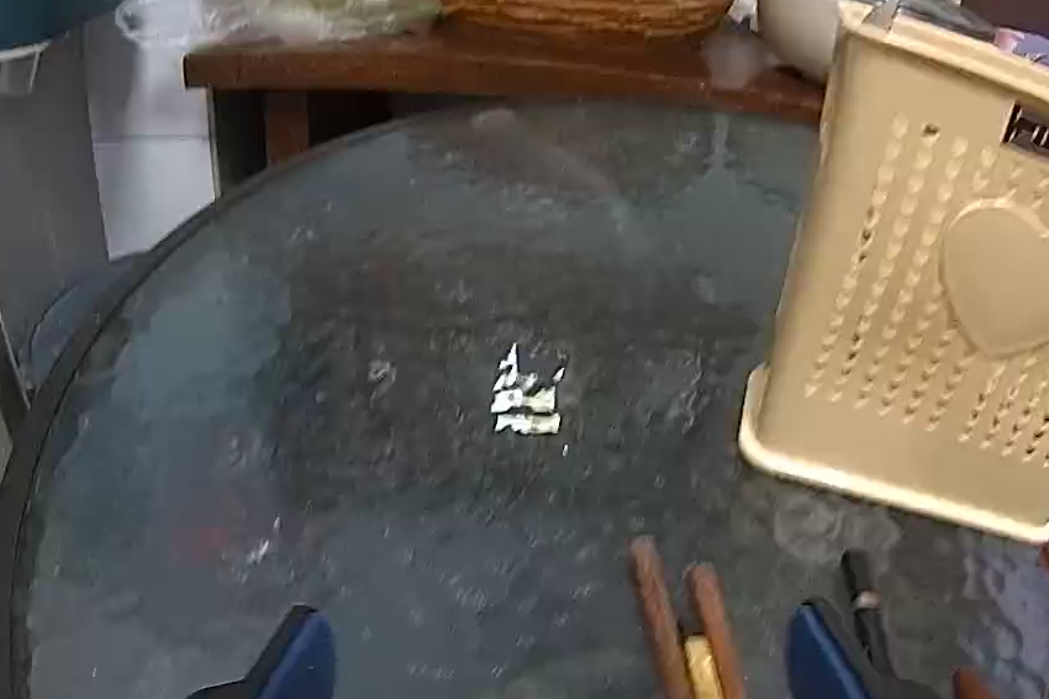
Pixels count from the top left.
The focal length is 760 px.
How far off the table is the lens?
around 18.0 cm
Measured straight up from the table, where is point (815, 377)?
around 4.4 cm
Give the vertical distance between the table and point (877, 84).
around 14.3 cm
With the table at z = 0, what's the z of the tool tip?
around 7.0 cm
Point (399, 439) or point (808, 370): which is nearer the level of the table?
point (399, 439)
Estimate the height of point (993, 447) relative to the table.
around 3.7 cm
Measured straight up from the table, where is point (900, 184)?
around 11.7 cm
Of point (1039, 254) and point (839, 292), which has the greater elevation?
point (1039, 254)
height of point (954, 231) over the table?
around 10.9 cm
